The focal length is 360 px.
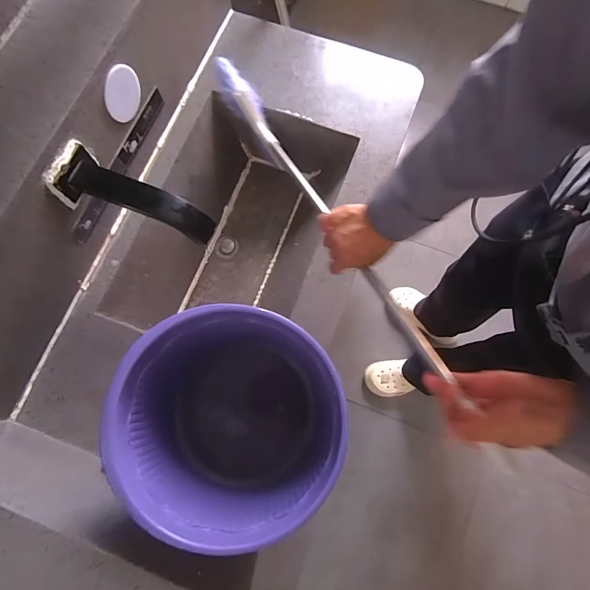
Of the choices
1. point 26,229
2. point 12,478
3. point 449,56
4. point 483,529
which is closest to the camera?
point 12,478

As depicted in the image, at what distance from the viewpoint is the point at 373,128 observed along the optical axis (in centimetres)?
70.0

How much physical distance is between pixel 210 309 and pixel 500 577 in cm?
139.6

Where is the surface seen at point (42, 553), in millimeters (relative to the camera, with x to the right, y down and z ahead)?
(-248, 253, 354)

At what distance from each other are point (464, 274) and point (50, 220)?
0.70 m

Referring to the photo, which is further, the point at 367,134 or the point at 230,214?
the point at 230,214

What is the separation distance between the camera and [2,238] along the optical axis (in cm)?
44.6

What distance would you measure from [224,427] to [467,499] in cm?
114.4

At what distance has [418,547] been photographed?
3.906 ft

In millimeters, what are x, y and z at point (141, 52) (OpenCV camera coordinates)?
(-233, -369, 549)

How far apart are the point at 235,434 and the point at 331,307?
0.27m

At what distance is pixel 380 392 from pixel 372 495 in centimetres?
40.2

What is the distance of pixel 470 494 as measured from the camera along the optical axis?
4.103 ft

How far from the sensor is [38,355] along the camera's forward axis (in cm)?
58.0

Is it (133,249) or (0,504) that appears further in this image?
(133,249)

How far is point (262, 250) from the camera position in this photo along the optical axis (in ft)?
2.78

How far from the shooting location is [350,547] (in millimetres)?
1159

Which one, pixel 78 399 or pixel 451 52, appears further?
pixel 451 52

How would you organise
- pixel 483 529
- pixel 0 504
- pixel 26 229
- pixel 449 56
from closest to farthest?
1. pixel 0 504
2. pixel 26 229
3. pixel 483 529
4. pixel 449 56

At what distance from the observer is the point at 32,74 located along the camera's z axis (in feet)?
1.58

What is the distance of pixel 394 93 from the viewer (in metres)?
0.71

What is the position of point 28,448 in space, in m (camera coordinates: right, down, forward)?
(-0.364, 0.210, 0.492)

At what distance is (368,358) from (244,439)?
705 millimetres
